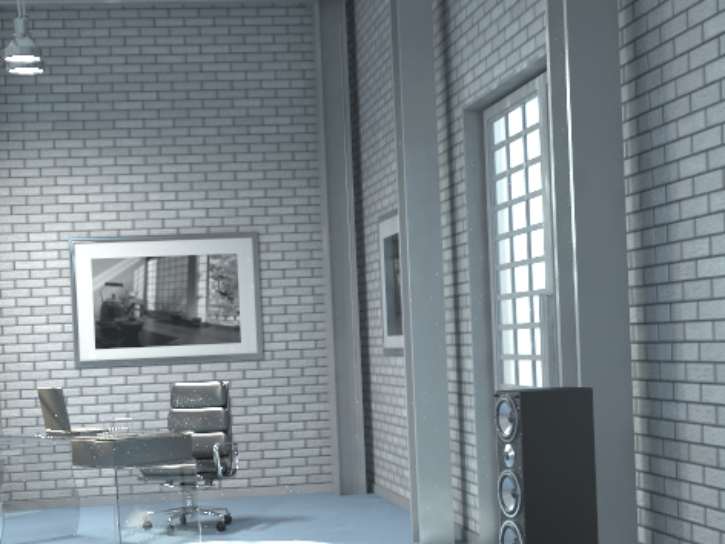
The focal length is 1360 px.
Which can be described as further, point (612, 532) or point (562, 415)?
point (612, 532)

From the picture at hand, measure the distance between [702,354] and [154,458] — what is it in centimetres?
389

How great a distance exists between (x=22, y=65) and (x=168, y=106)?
186 cm

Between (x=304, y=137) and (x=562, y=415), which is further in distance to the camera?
(x=304, y=137)

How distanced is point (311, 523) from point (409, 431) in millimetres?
1379

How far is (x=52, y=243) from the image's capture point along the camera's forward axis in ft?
34.7

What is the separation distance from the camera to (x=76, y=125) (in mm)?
10667

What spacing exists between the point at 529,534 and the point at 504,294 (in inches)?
142

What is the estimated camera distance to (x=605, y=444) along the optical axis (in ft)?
16.8

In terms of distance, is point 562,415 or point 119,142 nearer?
point 562,415

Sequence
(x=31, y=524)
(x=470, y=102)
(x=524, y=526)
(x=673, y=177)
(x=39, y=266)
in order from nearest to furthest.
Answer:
(x=524, y=526)
(x=673, y=177)
(x=470, y=102)
(x=31, y=524)
(x=39, y=266)

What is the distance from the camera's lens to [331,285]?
10.7 meters

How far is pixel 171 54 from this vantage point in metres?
10.8

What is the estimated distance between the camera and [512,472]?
13.2ft

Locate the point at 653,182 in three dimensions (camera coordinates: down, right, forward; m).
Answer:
(-0.33, 1.08, 5.18)

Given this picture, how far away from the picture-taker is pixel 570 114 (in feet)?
17.0

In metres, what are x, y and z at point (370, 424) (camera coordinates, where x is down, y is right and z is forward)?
(1.21, 0.07, 10.78)

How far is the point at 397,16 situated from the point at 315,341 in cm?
348

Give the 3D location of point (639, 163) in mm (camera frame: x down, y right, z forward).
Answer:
(-407, 1052, 5312)

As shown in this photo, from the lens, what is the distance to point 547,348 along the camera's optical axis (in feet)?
21.8

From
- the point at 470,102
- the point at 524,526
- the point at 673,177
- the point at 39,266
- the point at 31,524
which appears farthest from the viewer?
the point at 39,266

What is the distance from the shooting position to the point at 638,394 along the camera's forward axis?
537 centimetres

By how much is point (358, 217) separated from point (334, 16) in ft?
5.19
